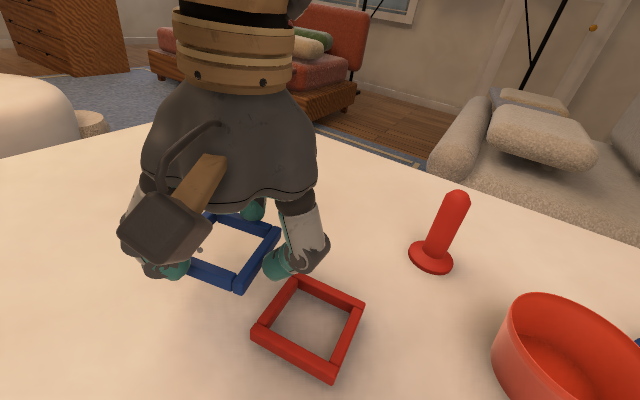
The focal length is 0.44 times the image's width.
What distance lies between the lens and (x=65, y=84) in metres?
2.687

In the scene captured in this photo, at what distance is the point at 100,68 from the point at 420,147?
3.294 metres

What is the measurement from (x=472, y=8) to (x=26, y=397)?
4277 mm

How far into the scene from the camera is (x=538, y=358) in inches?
10.15

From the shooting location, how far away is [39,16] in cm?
272.5

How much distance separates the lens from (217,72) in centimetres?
13.5

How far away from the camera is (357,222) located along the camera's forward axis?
387mm

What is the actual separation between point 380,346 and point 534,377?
10.7 cm

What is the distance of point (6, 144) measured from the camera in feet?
4.011

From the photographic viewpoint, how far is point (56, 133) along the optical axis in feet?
4.548

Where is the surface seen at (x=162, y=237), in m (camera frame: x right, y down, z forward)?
(-0.047, 0.011, 0.088)

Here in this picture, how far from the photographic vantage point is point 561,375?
0.248m

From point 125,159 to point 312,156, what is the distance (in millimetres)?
389

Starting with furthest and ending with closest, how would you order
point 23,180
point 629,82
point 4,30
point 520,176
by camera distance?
point 4,30
point 629,82
point 520,176
point 23,180

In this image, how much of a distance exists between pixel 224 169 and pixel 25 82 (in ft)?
6.422

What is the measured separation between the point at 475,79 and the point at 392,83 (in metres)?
1.046

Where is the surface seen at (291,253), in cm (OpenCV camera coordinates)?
(-1.8, 3.4, 18.7)

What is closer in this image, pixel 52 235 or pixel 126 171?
pixel 52 235

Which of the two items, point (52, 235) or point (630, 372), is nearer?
point (630, 372)

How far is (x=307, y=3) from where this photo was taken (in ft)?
0.448

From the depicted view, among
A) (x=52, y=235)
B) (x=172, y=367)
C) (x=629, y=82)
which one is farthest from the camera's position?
(x=629, y=82)

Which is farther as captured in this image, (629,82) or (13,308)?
(629,82)

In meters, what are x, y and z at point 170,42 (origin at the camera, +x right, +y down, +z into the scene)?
(-1.451, -1.529, 2.867)
